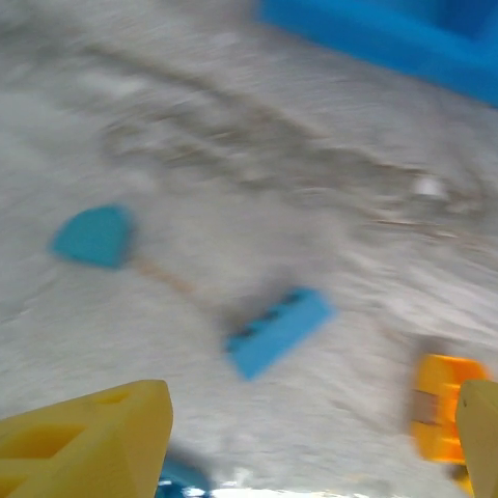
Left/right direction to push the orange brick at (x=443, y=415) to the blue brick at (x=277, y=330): left.
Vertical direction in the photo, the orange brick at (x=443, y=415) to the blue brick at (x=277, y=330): up.
